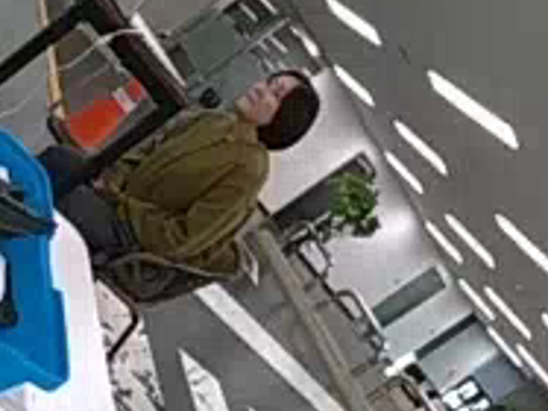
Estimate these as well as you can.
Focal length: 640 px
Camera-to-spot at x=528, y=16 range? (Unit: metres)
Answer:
3.99
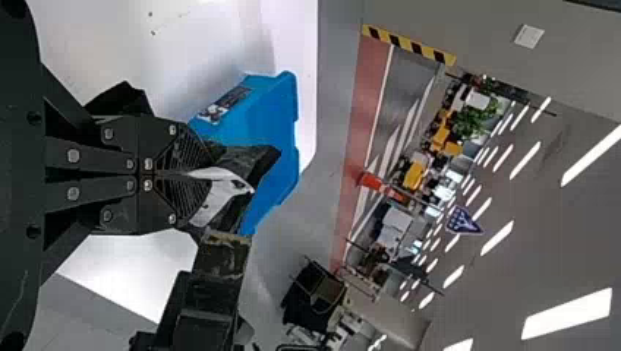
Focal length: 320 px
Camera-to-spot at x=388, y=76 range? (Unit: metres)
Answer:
3.90
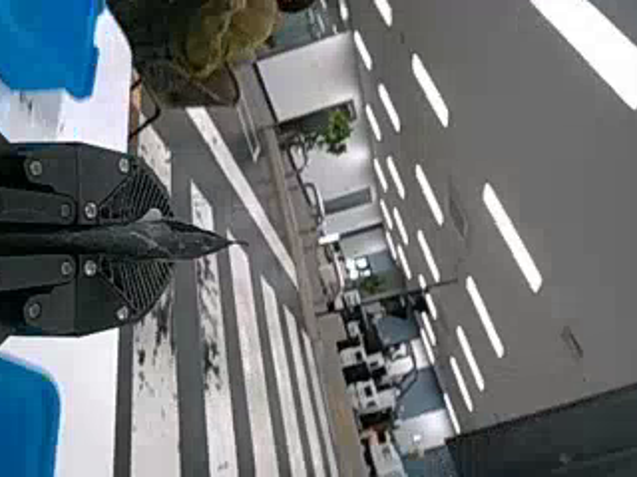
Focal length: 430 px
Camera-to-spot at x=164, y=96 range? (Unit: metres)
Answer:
1.97
